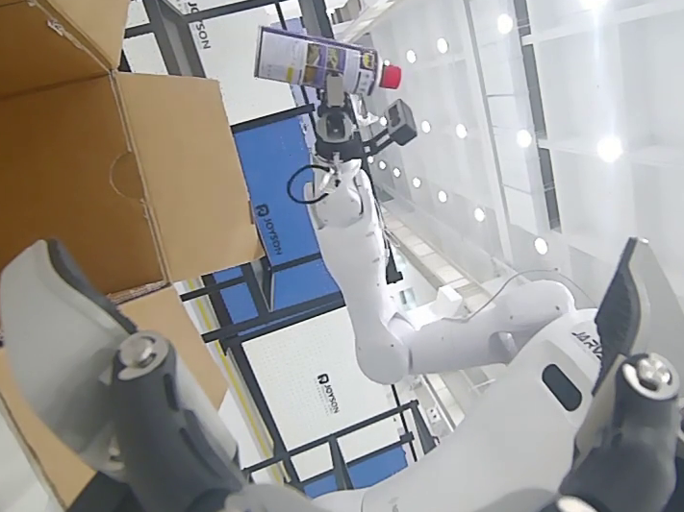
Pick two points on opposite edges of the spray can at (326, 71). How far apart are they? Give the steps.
Real span ≈ 6.4 cm
Edge pixels: (323, 89), (333, 40)
Span in the image = √((333 − 323)² + (89 − 40)²) = 50 px
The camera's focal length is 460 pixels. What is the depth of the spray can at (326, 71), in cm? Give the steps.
Distance from the camera = focal length × real span ÷ span in the image = 460 × 6.4 ÷ 50 = 58.9 cm
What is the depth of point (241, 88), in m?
2.919
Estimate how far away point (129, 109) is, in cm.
45.9
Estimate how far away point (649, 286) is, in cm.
10.4
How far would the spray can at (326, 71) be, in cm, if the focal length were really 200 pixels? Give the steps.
Distance from the camera = focal length × real span ÷ span in the image = 200 × 6.4 ÷ 50 = 25.6 cm
